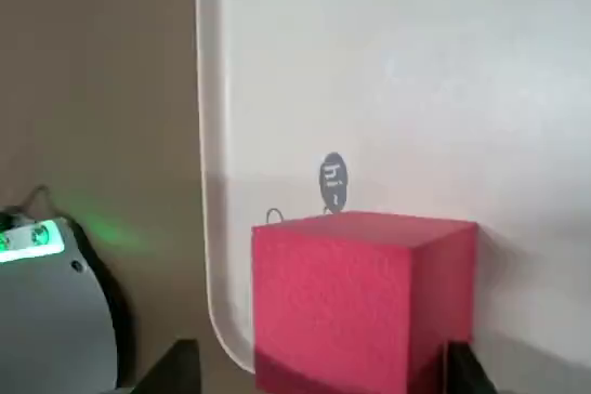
What lateral offset do the fingertips have to make up to be aligned with the white bear-print tray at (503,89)?
1) right 7 cm
2) left 7 cm
Answer: 1
How much farther forward along the approach axis is the white bear-print tray than the fingertips in centimetres? Roughly is fine.
Answer: 1 cm
Describe the move, relative to the hand, that would put the fingertips at the grainy red foam block.
1) right 1 cm / down 3 cm / back 3 cm
2) right 1 cm / up 3 cm / back 3 cm
Answer: 2
